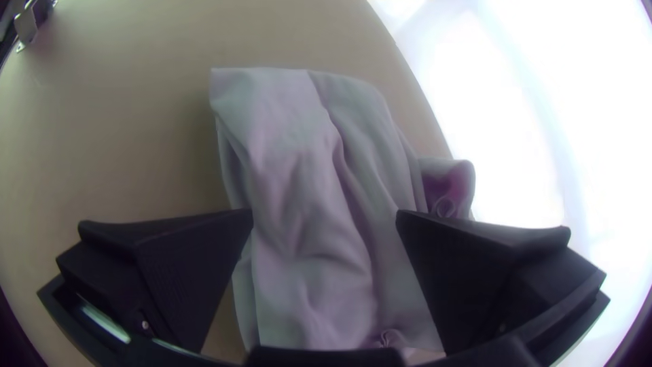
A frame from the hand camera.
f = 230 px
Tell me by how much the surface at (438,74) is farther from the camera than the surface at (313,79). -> 0.371 meters
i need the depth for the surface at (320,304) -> 0.124 meters
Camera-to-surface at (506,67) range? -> 0.386 meters
